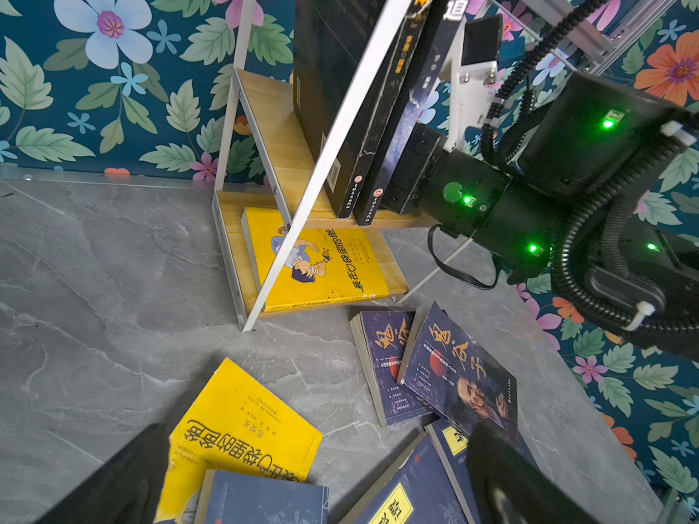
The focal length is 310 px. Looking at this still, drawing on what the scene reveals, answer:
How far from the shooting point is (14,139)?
34.0 centimetres

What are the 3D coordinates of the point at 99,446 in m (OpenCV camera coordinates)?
(-0.231, 0.159, 0.257)

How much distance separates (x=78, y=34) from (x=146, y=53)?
64mm

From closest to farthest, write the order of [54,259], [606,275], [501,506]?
[501,506], [606,275], [54,259]

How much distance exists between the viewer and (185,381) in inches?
12.64

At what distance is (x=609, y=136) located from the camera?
0.635 feet

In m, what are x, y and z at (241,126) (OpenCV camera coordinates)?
(-0.172, -0.201, 0.470)

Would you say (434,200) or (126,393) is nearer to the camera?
(434,200)

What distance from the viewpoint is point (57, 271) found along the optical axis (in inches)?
12.24

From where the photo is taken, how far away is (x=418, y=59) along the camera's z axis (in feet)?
0.57

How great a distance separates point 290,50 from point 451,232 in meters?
0.33

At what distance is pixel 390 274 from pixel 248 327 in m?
0.26

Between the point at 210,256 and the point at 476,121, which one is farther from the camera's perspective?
the point at 210,256

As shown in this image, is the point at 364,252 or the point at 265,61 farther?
the point at 364,252

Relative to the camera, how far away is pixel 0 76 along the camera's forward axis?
294 millimetres

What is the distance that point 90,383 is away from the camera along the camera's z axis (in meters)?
0.28

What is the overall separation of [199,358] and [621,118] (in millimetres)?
405

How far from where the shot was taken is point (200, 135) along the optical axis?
448 mm

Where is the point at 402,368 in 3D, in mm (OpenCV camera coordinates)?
(74, 145, 451)

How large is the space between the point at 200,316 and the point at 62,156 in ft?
0.93

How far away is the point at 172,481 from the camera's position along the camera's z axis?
0.838ft

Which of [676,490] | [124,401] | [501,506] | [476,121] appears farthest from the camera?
[676,490]

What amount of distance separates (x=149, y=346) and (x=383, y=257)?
37.0 centimetres
